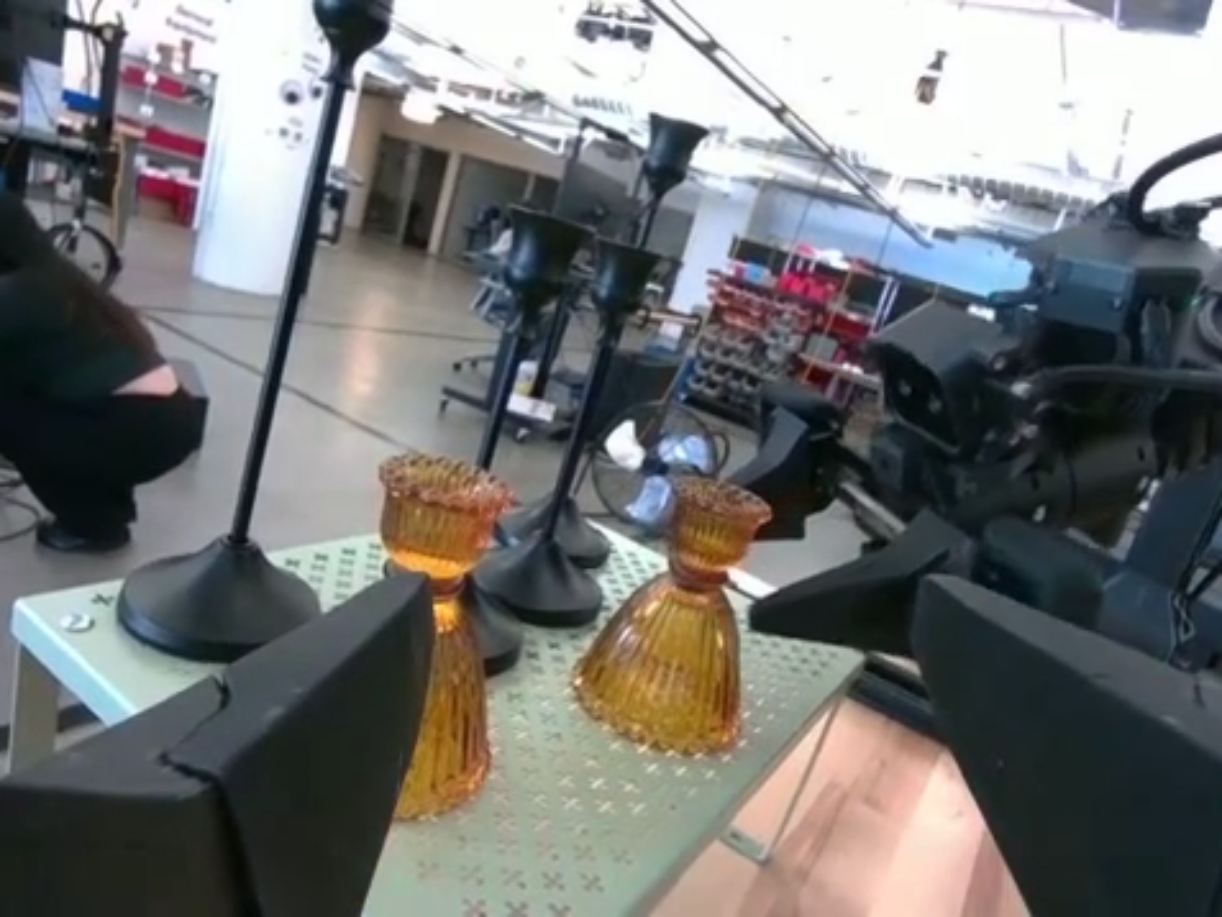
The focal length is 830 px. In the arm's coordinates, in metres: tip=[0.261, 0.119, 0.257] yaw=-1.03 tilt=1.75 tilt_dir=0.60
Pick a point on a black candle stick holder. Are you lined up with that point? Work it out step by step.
Black candle stick holder: at (675, 134)
Where the gripper would land if lowered straight down: below the picture
Offset right in the picture ≈ -0.018 m
Offset up in the picture ≈ 0.320 m
Picture right, in the arm's axes = (cos(yaw), sin(yaw)) = (cos(-1.03), sin(-1.03)) = (0.515, -0.857)
Picture up, in the arm's axes = (-sin(yaw), cos(yaw)) = (0.857, 0.515)
Move = offset right × picture right + offset up × picture up = -0.018 × (0.515, -0.857) + 0.320 × (0.857, 0.515) = (0.265, 0.180) m
Target = tip + move = (0.261, 0.119) + (0.265, 0.180) = (0.526, 0.299) m
Distance to move = √(0.265² + 0.180²) = 0.320 m
Lined up (within 0.02 m)? 0.320 ≥ 0.02, so no
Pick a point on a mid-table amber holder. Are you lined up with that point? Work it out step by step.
Mid-table amber holder: at (657, 672)
Where the gripper would land if lowered straight down: below the picture
Offset right in the picture ≈ 0.034 m
Offset up in the picture ≈ 0.181 m
Picture right, in the arm's axes = (cos(yaw), sin(yaw)) = (cos(-1.03), sin(-1.03)) = (0.515, -0.857)
Picture up, in the arm's axes = (-sin(yaw), cos(yaw)) = (0.857, 0.515)
Move = offset right × picture right + offset up × picture up = 0.034 × (0.515, -0.857) + 0.181 × (0.857, 0.515) = (0.173, 0.064) m
Target = tip + move = (0.261, 0.119) + (0.173, 0.064) = (0.434, 0.183) m
Distance to move = √(0.173² + 0.064²) = 0.184 m
Lined up (within 0.02 m)? 0.184 ≥ 0.02, so no
